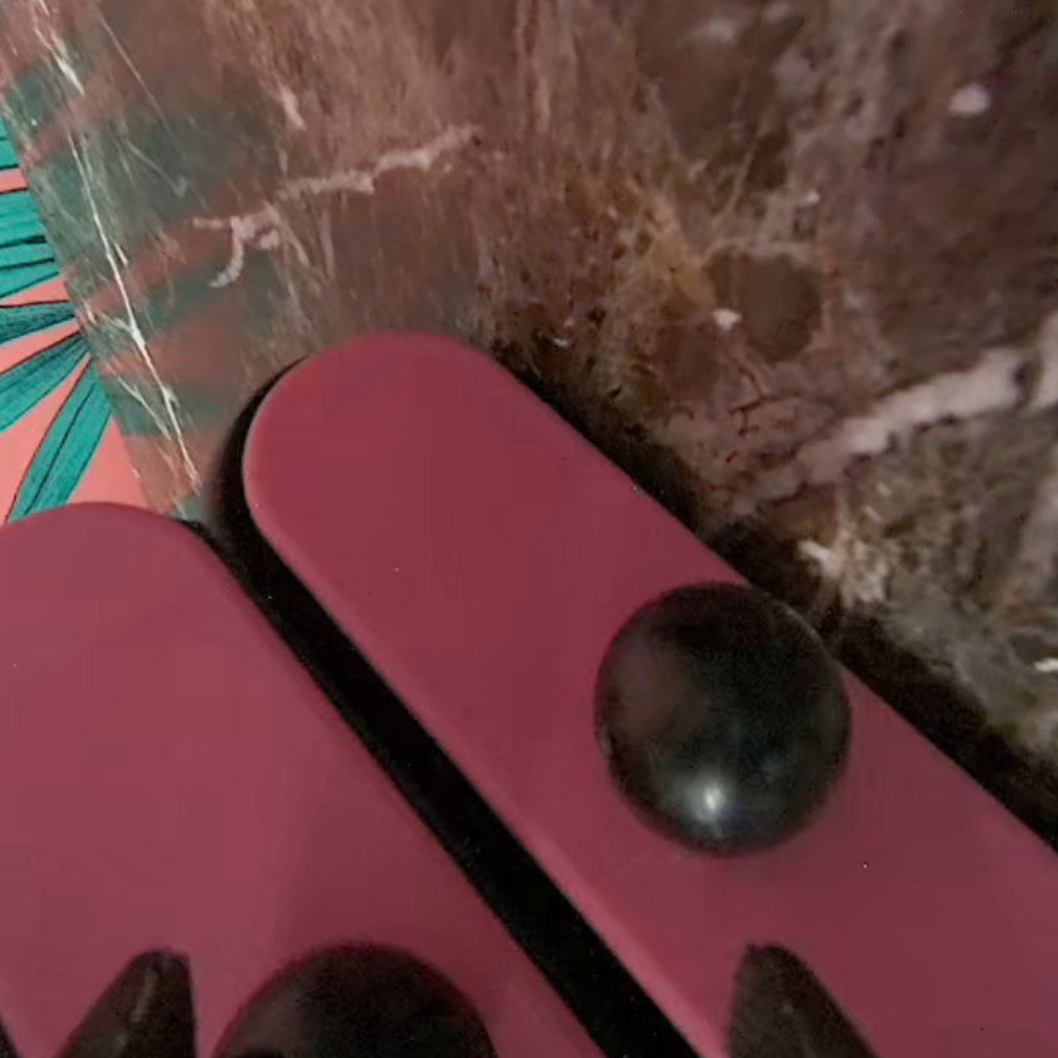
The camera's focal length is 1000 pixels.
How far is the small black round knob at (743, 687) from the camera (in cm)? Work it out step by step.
Real span ≈ 2.9 cm
Opposite edges: (646, 818), (797, 616)
Span in the image = √((797 - 646)² + (818 - 616)²) = 252 px
Depth = focal length × real span / span in the image = 1000 × 2.9 / 252 = 11.5 cm
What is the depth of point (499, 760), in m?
0.132
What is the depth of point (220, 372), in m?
0.356
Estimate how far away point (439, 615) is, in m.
0.145
